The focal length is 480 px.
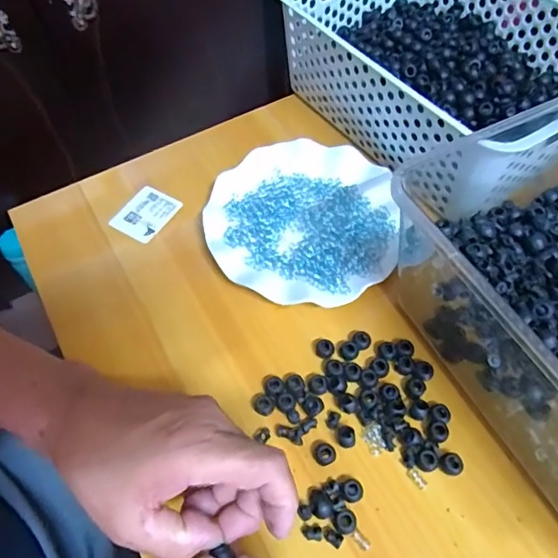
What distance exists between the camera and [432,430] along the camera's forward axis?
0.354 metres

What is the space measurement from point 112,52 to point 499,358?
0.719 m

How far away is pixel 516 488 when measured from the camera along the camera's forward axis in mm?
335

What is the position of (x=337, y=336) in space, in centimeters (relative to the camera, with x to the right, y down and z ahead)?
(4.9, 4.8, 40.5)

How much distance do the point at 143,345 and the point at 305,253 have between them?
165mm

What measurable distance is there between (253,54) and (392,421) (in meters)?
0.696

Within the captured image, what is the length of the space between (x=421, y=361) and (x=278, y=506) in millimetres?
186

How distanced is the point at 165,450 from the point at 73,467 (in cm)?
5.0

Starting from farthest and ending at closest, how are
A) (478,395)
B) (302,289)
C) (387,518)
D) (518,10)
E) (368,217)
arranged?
(518,10), (368,217), (302,289), (478,395), (387,518)

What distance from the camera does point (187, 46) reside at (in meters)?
0.802

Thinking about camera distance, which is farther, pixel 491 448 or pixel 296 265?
pixel 296 265

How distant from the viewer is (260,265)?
16.92 inches

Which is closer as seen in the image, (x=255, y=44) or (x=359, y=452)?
(x=359, y=452)

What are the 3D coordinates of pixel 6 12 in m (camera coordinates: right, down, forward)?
(-0.347, -0.339, 0.620)

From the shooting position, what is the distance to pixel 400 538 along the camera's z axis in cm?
32.2

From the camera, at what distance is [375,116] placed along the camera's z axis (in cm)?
45.6

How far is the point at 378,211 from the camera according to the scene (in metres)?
0.453

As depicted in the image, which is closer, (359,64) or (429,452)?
(429,452)

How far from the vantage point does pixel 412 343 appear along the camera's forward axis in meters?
0.394

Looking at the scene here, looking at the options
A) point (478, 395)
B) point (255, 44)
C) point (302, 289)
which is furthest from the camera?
point (255, 44)

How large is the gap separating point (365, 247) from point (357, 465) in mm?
181

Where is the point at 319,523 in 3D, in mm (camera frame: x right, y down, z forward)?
(28, 166, 325)

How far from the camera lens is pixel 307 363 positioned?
39.3 centimetres
